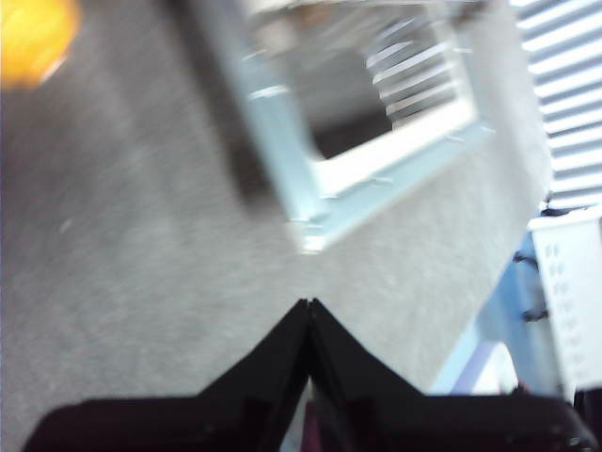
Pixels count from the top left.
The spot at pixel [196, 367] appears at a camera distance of 220 mm.
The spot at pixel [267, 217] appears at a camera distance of 264 mm.
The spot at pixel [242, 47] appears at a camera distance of 210 mm.
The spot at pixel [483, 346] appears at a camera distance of 506 mm.
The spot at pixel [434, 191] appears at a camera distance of 420 mm.
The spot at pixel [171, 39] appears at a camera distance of 232 mm.
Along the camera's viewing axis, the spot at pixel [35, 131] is 180 mm out.
